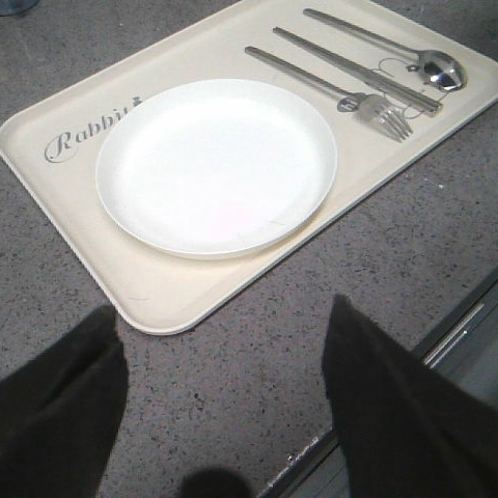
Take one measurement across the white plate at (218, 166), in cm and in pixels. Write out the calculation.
True size ≈ 18.0 cm
Edges: (97, 168), (335, 168)
Apparent size = 335 - 97 = 238 px
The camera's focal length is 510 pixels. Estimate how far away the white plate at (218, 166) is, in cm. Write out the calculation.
Distance = focal length * true size / apparent size = 510 * 18.0 / 238 = 38.6 cm
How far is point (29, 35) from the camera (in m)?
0.55
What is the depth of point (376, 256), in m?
0.34
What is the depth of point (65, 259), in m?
0.36
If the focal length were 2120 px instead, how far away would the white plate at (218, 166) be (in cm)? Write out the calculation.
Distance = focal length * true size / apparent size = 2120 * 18.0 / 238 = 160.3 cm
